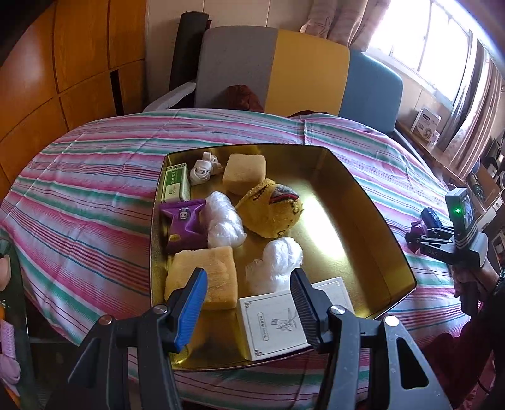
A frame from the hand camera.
Input: Fingers open to 1 inch. Is the yellow plush toy too wide for them? Yes or no?
Output: Yes.
Input: The camera is staying still. Which way should the gold tray at (344, 238) move so it's centred from side to side in the photo?
Output: left
Input: the move from the gold tray at (344, 238) to the yellow plush toy at (270, 208) in camera left/right, up/down, forward/back? I need it in inches. Positive means right and up and forward.
Output: (-4.5, +1.5, -1.7)
